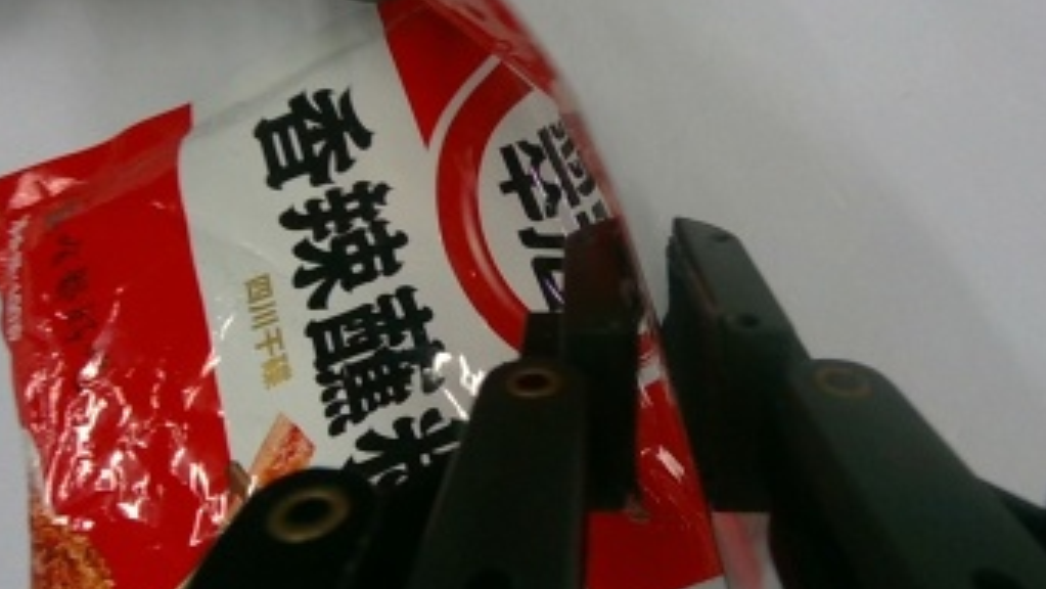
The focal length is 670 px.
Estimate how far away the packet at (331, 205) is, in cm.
14.6
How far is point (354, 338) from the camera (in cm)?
14.2
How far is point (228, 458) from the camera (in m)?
0.14
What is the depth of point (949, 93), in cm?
13.4
